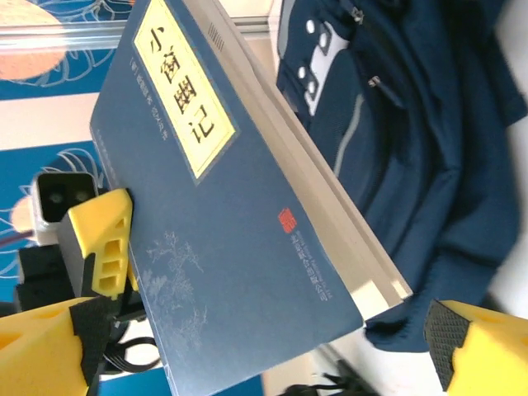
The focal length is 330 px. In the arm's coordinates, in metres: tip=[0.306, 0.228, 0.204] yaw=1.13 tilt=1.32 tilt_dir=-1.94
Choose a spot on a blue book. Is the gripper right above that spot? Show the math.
Blue book: pixel (259, 264)
Spot straight below the gripper: (339, 299)
Gap right in the picture ~ -0.027 m
Gap up in the picture ~ -0.005 m, after correcting for the viewing angle (in raw pixels, the point is above the landing spot)
Picture right, in the arm's axes = (cos(yaw), sin(yaw)) = (cos(1.13), sin(1.13)) = (0.427, 0.904)
Picture up, in the arm's axes = (-sin(yaw), cos(yaw)) = (-0.904, 0.427)
Move = gap right * picture right + gap up * picture up = -0.027 * (0.427, 0.904) + (-0.005) * (-0.904, 0.427) = (-0.007, -0.027) m
Goal = tip + move = (0.306, 0.228) + (-0.007, -0.027) = (0.299, 0.201) m
Distance to move = sqrt((-0.007)**2 + (-0.027)**2) = 0.028 m
Lined up (within 0.02 m)? 0.028 >= 0.02, so no
